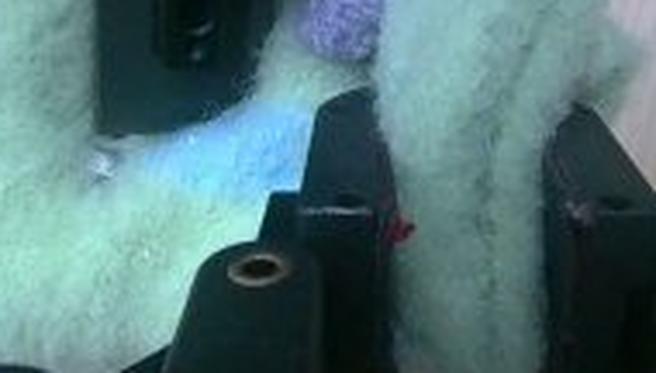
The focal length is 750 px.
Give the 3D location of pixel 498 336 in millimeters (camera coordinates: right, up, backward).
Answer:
(18, -15, -77)

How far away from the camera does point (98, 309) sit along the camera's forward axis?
9.4 cm

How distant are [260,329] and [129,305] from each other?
0.124 ft

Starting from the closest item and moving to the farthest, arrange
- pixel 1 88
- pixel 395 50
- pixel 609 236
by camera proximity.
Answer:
pixel 609 236 → pixel 395 50 → pixel 1 88

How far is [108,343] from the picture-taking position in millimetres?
95

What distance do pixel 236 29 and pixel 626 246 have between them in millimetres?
54

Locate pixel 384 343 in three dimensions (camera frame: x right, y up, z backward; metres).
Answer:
(0.006, -0.016, -0.078)

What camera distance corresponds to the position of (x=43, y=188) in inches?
4.65

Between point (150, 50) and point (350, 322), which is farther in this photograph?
point (150, 50)

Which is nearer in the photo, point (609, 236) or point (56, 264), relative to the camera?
point (609, 236)

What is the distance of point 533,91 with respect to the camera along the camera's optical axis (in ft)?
0.270

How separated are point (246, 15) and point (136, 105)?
0.019 m

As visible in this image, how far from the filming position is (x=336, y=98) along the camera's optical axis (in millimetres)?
98

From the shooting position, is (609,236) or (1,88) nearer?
(609,236)

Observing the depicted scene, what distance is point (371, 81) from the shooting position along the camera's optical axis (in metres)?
0.101

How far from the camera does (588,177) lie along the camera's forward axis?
0.074 meters

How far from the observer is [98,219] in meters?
0.097

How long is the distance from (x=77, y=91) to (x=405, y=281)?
66mm

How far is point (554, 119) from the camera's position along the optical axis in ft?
0.277

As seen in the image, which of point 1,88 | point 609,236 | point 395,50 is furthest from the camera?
point 1,88

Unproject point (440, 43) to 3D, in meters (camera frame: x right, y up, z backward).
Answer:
(0.013, 0.016, -0.082)

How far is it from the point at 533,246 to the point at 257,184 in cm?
3.6

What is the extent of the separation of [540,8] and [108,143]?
59 mm
